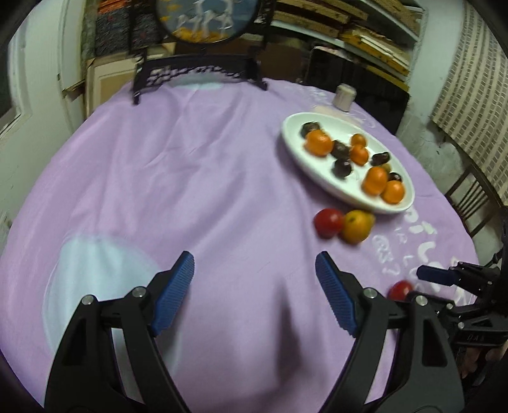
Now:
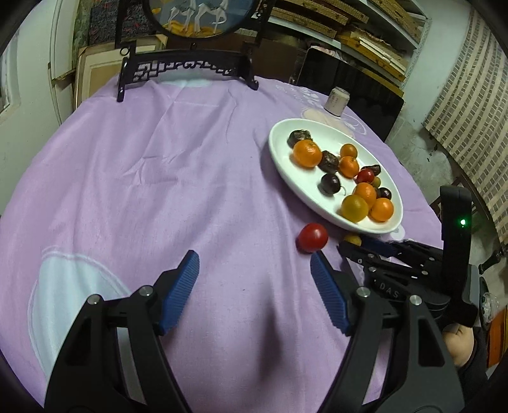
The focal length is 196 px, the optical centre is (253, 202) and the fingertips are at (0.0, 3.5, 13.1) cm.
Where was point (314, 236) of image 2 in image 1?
[329, 220]
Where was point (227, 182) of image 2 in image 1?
[247, 168]
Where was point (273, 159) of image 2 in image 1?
[288, 148]
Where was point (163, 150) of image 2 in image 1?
[183, 143]
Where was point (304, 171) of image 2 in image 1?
[317, 159]
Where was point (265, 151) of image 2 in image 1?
[279, 141]
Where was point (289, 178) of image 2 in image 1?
[304, 164]
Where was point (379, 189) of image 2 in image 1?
[390, 174]
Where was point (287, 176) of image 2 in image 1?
[302, 162]
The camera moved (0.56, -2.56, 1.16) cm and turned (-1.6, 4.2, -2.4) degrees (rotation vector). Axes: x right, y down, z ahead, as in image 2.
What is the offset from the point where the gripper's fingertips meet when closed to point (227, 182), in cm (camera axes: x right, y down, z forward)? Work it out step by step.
In image 1: (247, 168)
Lens distortion: small
With the camera's turn undone = (247, 168) rotated by (1.6, -4.2, 2.4) degrees = (234, 162)
Parallax in y = 162 - 182 = -20 px
Pixels from centre = 162 - 202 = -40 px
Depth = (focal length * move down - pixels from centre * move ahead) / parallax = (196 * (-2.56) - (-40) * 1.16) / (-20) = (-501.76 - (-46.4)) / (-20) = -455.36 / (-20) = 22.8 cm
Right of the camera = (x - centre x) * depth / focal length = (227 - 253) * 22.8 / 196 = -3.0 cm
Down from the camera = (y - centre y) * depth / focal length = (182 - 202) * 22.8 / 196 = -2.3 cm
Offset = (right, down, depth) - fingertips = (-3.0, -2.3, 22.8) - (0.0, 3.5, 13.1) = (-3.0, -5.8, 9.7) cm
Between the fingers? no
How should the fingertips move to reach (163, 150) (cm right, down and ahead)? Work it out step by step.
In image 1: (183, 143)
Lens distortion: large, but it mostly cancels out here
With the camera's turn undone = (183, 143) rotated by (1.6, -4.2, 2.4) degrees = (168, 132)
Parallax in y = 132 - 150 = -18 px
Pixels from centre = 132 - 202 = -70 px
Depth = (focal length * move down - pixels from centre * move ahead) / parallax = (196 * (-2.56) - (-70) * 1.16) / (-18) = (-501.76 - (-81.2)) / (-18) = -420.56 / (-18) = 23.4 cm
Right of the camera ~ -12.1 cm
Down from the camera ~ -6.8 cm
Offset = (right, down, depth) - fingertips = (-12.1, -6.8, 23.4) - (0.0, 3.5, 13.1) = (-12.1, -10.3, 10.3) cm
Between the fingers? no
